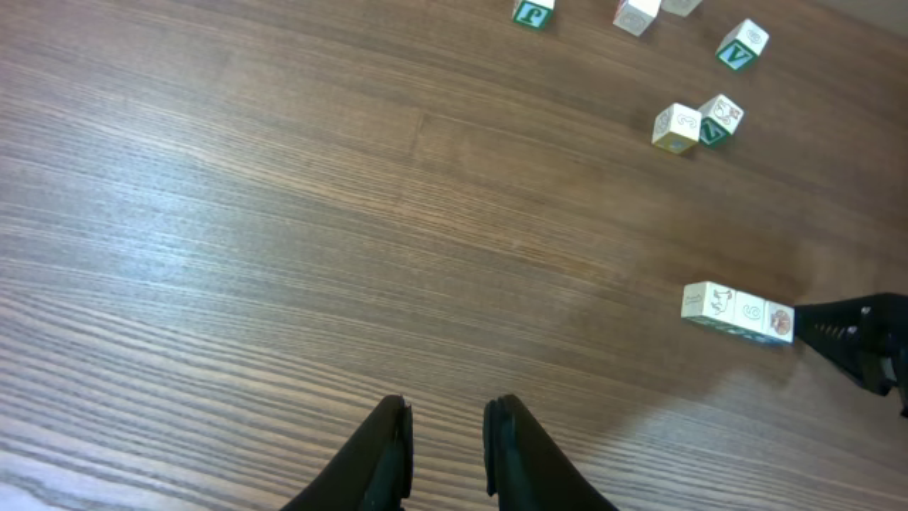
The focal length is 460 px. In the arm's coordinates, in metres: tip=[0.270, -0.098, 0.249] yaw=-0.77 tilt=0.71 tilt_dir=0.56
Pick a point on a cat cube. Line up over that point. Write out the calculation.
Cat cube: pixel (724, 114)
Spot straight below the gripper: (383, 377)
Offset right in the picture ≈ 0.301 m
Offset up in the picture ≈ 0.239 m
Picture right, in the arm's axes = (cos(yaw), sin(yaw)) = (cos(-0.77), sin(-0.77)) = (0.718, -0.696)
Picture up, in the arm's axes = (-sin(yaw), cos(yaw)) = (0.696, 0.718)
Move = offset right · picture right + offset up · picture up = 0.301 · (0.718, -0.696) + 0.239 · (0.696, 0.718) = (0.382, -0.038) m
New position = tip + move = (0.270, -0.098) + (0.382, -0.038) = (0.652, -0.136) m
Distance to move = √(0.382² + (-0.038)²) = 0.384 m
Lined up before the move (within 0.02 m)? 0.384 ≥ 0.02, so no
